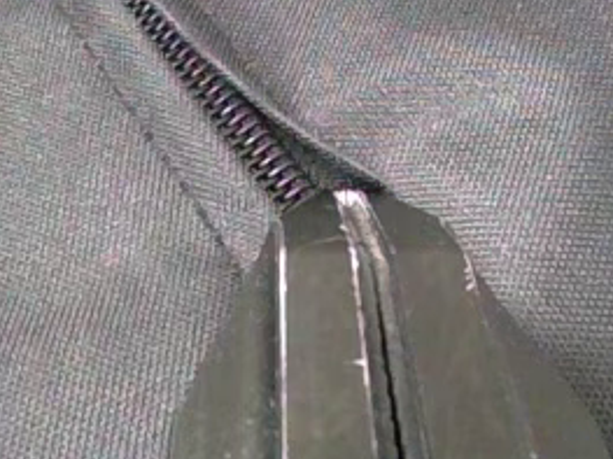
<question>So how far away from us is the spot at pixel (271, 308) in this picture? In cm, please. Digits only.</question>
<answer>7.3</answer>
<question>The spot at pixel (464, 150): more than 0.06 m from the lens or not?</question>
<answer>yes</answer>
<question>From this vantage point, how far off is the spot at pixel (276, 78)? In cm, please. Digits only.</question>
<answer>10.9</answer>
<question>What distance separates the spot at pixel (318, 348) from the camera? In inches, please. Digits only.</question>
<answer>2.7</answer>
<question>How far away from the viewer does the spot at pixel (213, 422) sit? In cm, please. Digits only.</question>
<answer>6.8</answer>
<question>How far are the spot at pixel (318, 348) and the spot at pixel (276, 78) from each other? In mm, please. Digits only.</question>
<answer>48</answer>
